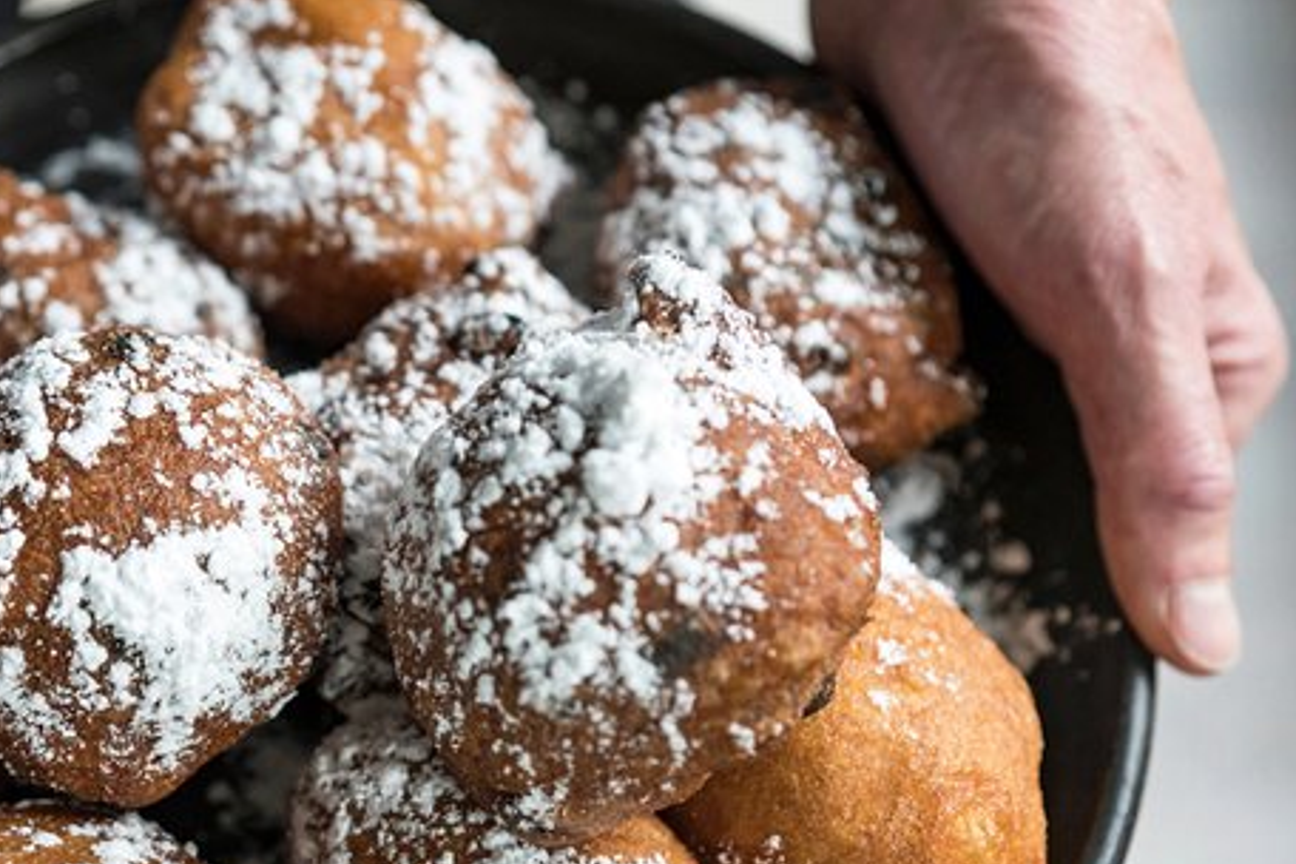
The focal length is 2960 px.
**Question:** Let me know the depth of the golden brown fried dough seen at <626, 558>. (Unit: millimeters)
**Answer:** 384 millimeters.

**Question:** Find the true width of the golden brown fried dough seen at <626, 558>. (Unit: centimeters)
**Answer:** 6.0 centimeters.

